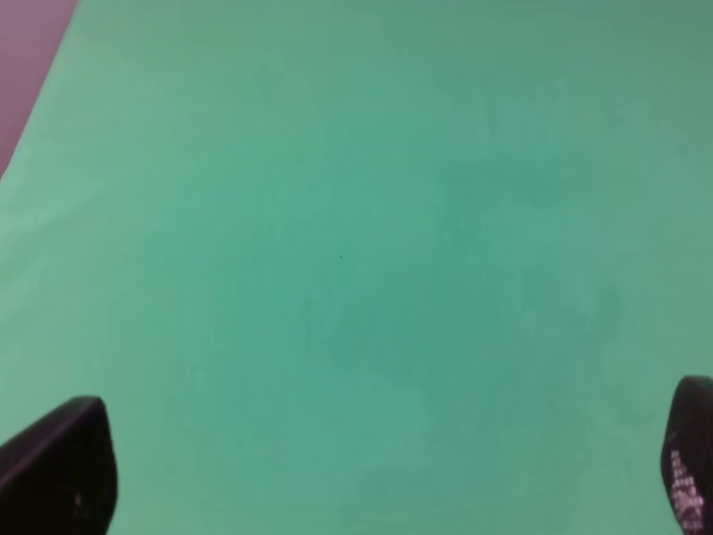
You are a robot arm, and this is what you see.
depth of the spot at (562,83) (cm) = 42.6
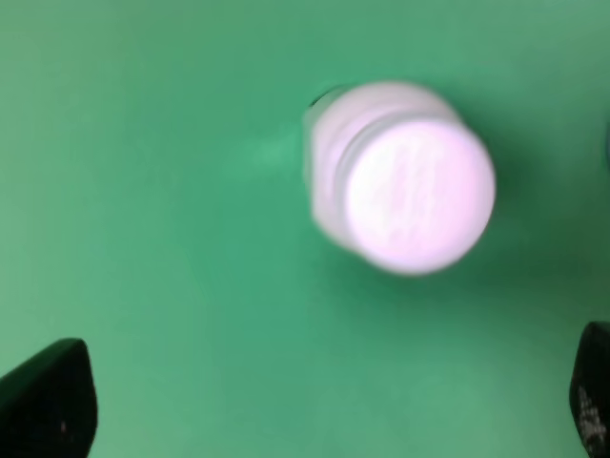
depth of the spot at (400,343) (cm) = 29.7
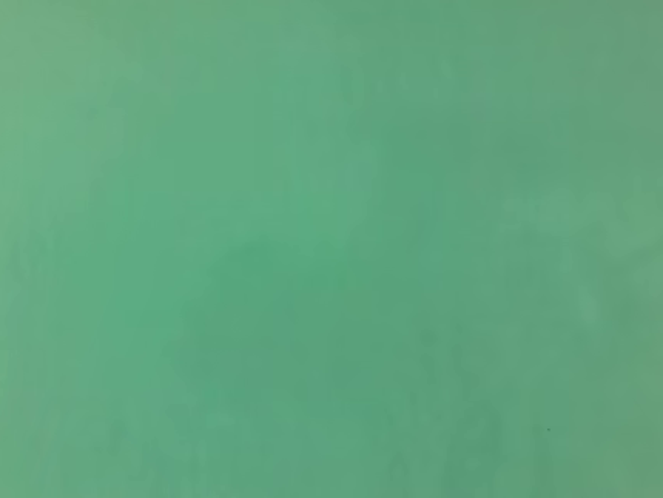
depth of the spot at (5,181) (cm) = 37.6
